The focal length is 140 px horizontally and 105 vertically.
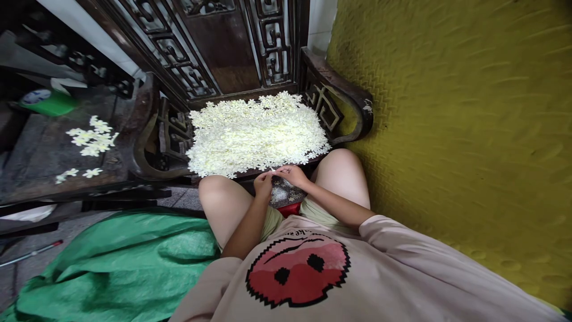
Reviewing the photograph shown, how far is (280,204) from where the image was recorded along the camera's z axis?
0.83m

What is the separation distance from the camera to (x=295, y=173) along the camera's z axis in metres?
0.41

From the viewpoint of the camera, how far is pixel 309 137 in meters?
0.57

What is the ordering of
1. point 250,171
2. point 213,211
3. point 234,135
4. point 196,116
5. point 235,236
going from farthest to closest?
point 196,116, point 250,171, point 234,135, point 213,211, point 235,236

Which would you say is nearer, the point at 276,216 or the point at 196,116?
the point at 276,216

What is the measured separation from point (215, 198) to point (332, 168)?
0.36m

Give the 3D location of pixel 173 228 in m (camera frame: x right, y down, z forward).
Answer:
(-0.423, 0.348, 0.552)

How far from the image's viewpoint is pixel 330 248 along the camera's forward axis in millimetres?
242

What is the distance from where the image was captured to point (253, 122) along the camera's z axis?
536 mm

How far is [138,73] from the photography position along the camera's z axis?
537mm

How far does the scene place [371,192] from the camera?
0.48 metres

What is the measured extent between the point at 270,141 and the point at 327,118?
10.28 inches

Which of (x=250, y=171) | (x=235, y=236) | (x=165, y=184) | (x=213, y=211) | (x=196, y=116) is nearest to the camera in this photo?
(x=235, y=236)

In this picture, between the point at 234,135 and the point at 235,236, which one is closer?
the point at 235,236

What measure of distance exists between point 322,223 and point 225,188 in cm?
29.7

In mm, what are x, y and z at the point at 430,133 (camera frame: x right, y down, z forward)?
(256, -64, 242)

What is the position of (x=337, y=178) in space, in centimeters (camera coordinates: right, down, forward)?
(17.0, 6.9, 43.0)

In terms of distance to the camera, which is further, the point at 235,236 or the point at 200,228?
the point at 200,228

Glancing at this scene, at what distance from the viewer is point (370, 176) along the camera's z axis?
47.3 centimetres

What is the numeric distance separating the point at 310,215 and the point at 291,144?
0.32 meters

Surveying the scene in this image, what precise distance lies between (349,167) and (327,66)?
451 mm

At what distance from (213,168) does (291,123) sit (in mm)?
370

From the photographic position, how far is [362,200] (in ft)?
1.32
